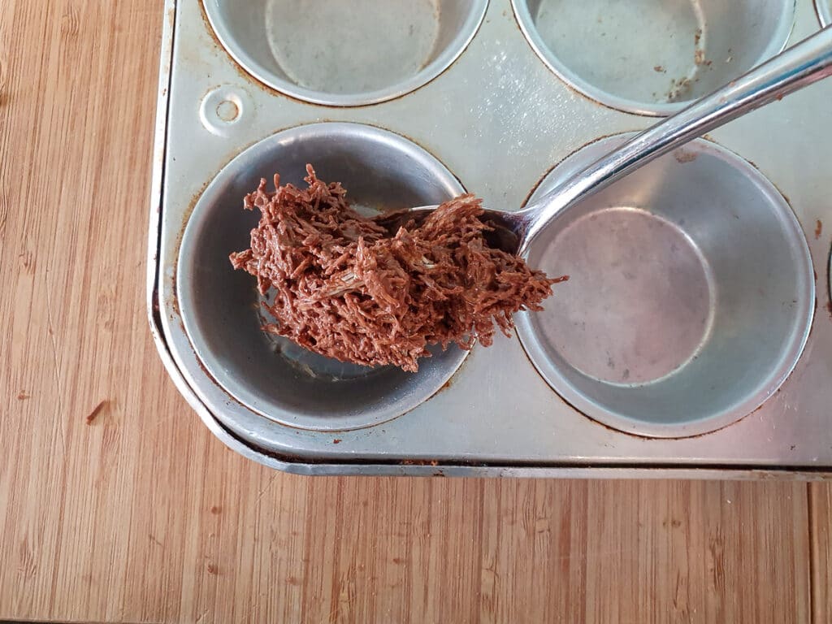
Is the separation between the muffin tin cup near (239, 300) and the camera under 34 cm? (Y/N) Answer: Y.
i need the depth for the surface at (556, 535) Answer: Looks like 16.7 cm.
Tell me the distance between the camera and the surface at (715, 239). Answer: About 17.2 cm from the camera.
